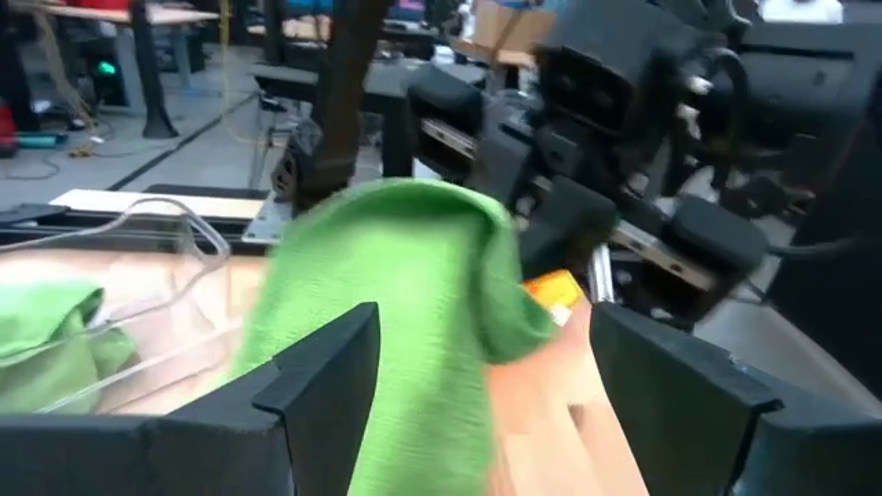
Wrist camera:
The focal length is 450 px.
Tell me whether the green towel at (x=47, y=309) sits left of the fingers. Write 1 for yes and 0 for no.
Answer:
1
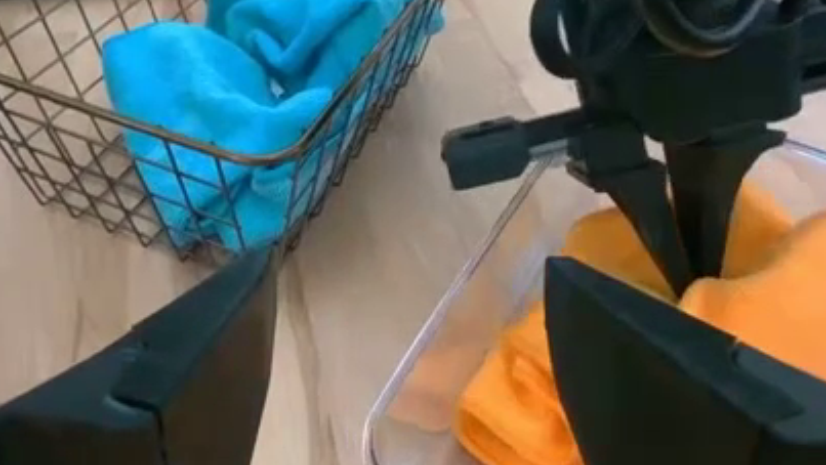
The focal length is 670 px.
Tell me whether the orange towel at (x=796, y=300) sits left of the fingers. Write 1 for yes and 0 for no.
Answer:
0
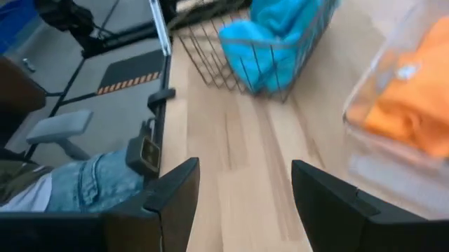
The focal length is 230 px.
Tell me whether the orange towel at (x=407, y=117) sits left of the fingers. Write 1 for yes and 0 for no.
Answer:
0
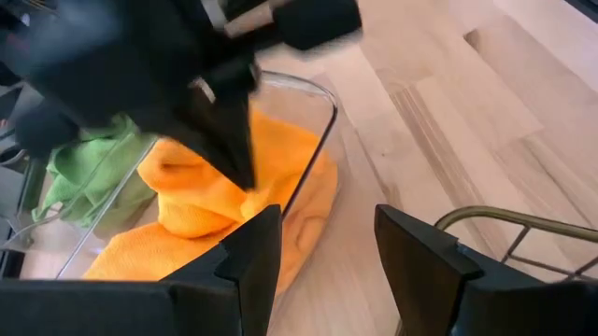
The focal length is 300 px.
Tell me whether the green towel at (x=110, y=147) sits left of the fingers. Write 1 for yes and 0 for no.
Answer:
1
